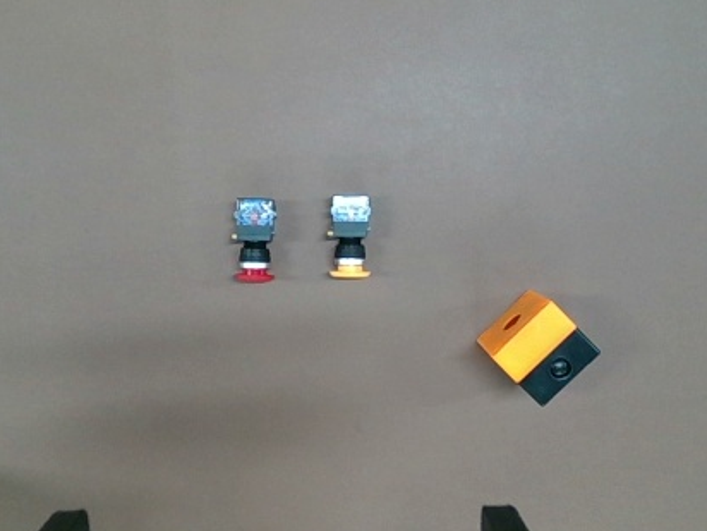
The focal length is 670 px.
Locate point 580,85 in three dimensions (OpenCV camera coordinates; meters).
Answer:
(0.213, -0.169, 0.633)

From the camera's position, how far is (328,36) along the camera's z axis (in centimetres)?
62.4

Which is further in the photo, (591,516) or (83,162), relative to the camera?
(591,516)

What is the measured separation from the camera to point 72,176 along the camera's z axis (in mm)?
635

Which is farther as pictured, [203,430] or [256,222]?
[203,430]

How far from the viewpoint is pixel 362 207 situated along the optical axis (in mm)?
614

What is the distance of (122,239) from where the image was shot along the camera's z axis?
642mm

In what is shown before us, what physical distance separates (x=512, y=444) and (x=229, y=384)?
29.1cm

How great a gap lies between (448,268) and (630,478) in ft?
0.936

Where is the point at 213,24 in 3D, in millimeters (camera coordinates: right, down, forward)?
(-131, -225, 621)

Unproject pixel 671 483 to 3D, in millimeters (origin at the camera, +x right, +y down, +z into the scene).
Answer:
(323, 221, 677)

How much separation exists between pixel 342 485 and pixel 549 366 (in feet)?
0.800

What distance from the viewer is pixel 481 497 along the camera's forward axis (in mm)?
676

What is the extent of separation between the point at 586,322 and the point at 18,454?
23.16 inches

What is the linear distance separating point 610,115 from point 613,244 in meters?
0.122

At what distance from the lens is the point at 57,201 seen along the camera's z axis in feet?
2.092

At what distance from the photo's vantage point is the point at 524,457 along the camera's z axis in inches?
26.44

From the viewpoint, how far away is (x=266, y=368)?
658 millimetres

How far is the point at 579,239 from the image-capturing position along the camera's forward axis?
64.8cm

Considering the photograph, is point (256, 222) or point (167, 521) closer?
point (256, 222)

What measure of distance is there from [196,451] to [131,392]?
88 mm
